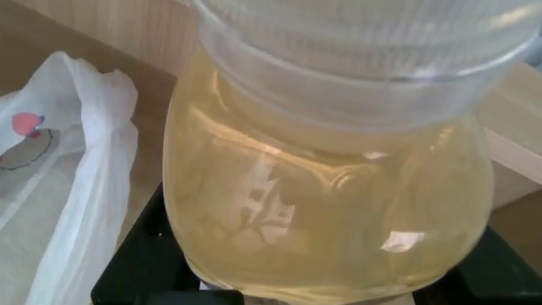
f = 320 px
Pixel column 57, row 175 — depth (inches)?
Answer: 15.1 inches.
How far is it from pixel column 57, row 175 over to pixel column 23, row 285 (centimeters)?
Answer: 12.5 centimeters.
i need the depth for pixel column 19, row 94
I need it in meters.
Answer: 0.355 meters.
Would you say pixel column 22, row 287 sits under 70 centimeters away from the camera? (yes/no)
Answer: Yes.
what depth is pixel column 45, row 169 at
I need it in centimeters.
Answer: 38.1 centimeters.
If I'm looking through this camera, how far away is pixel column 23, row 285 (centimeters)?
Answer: 31.5 centimeters.
